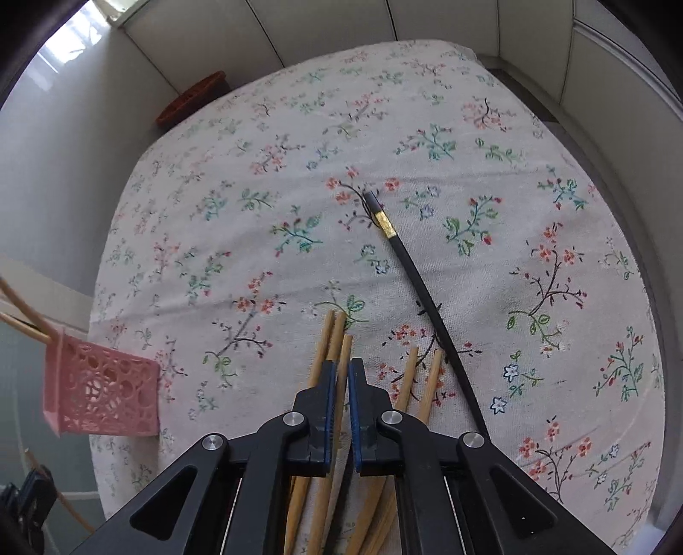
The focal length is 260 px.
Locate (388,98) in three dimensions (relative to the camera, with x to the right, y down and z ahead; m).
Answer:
(0.045, -0.199, 0.201)

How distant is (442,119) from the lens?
17.6 centimetres

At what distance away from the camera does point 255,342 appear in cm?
16.3

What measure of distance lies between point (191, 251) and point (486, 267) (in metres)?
0.233

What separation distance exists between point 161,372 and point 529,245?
293mm

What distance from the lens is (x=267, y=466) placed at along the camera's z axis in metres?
0.058

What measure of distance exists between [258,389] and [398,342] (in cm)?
9.1

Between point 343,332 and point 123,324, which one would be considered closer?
point 343,332

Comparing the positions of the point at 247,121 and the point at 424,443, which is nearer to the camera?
the point at 424,443

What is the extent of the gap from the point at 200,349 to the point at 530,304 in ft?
0.728

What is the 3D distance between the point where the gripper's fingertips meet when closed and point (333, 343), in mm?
22

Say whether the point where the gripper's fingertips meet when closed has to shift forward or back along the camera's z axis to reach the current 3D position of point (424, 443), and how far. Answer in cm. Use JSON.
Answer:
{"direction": "back", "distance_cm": 6.1}

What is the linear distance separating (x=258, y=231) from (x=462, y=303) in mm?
151

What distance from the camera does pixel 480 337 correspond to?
12.5 cm

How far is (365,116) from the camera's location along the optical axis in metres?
0.200

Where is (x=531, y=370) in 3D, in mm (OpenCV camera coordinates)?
(100, 37, 110)

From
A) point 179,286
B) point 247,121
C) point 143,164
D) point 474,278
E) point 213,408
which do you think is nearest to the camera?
point 474,278

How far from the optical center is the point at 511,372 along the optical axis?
0.375ft

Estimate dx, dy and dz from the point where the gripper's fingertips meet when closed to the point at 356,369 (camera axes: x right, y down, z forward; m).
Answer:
(0.005, -0.007, -0.017)

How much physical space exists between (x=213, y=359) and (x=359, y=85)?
30.7 cm

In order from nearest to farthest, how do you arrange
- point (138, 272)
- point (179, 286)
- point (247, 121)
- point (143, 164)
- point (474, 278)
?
1. point (474, 278)
2. point (179, 286)
3. point (138, 272)
4. point (247, 121)
5. point (143, 164)

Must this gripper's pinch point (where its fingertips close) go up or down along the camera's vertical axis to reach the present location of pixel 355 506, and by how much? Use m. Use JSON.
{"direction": "down", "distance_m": 0.078}

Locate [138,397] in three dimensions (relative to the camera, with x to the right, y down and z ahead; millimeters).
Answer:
(-167, 80, 156)

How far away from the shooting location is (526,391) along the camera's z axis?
10.8 cm

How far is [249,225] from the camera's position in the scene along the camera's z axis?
19.4 cm

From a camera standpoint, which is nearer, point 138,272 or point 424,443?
point 424,443

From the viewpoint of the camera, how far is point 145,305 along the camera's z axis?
20.9 centimetres
